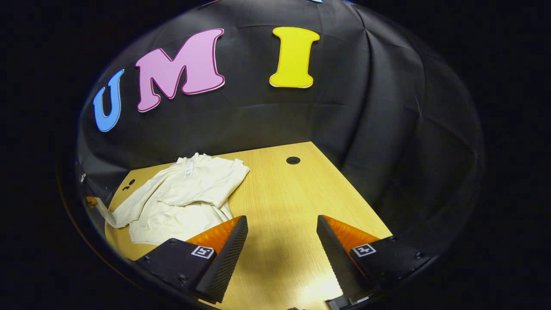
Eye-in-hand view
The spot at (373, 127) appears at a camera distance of 18.4 inches.
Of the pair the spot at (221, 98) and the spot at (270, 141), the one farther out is the spot at (270, 141).
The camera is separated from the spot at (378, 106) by 16.7 inches.
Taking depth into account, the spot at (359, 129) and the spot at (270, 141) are 16.2 inches apart.
